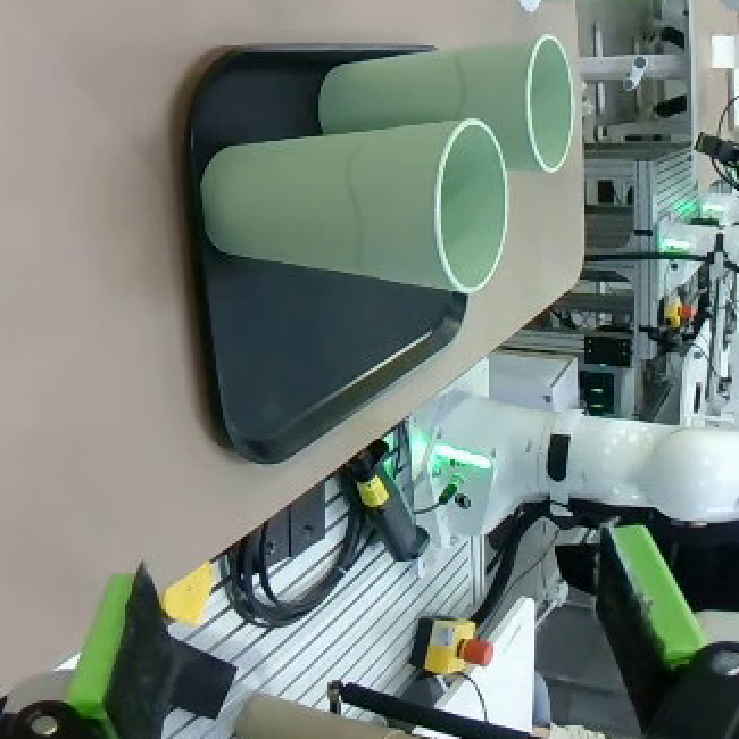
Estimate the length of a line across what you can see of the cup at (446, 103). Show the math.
Real size ≈ 17.1 cm
Opposite edges: (319, 103), (574, 103)
Size in the image = 574 - 319 = 255 px
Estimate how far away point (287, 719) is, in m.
0.721
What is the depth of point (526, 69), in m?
0.468
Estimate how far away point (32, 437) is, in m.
0.366
